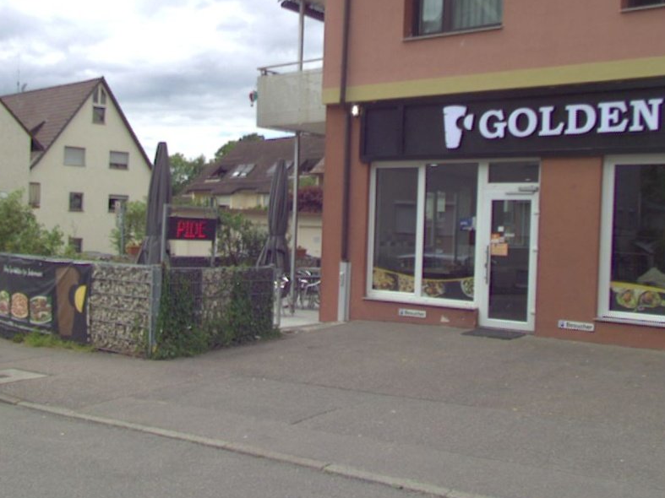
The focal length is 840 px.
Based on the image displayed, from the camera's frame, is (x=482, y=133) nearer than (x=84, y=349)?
No

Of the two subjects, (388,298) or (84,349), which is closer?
(84,349)

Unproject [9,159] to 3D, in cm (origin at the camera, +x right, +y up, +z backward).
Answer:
(-1396, 374, -3501)

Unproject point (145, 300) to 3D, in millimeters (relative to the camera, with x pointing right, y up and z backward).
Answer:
(-2583, -687, -11410)

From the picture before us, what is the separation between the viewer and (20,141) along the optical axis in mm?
35405

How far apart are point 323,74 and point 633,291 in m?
6.31

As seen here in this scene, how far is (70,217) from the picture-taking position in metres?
49.5

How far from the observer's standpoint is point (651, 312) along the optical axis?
40.7 feet

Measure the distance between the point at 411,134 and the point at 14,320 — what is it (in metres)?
7.26

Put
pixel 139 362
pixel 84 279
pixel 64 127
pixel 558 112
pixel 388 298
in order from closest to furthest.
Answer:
pixel 139 362 < pixel 84 279 < pixel 558 112 < pixel 388 298 < pixel 64 127

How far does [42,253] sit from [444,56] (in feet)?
24.3

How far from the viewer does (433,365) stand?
35.4 ft

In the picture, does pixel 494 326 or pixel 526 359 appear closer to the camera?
pixel 526 359

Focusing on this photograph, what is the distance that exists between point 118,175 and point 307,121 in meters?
38.2

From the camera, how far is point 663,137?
1226 centimetres

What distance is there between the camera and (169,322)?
11350 mm

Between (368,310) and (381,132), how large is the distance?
9.85 feet

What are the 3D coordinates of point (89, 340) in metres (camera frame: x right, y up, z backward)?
(-3.56, -1.31, -12.01)

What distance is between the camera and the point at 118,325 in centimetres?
1166

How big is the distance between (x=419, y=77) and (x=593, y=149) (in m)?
3.06

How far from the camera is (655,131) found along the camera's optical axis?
1210 cm

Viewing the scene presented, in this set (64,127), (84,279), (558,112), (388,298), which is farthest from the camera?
(64,127)

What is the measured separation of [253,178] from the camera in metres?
77.8
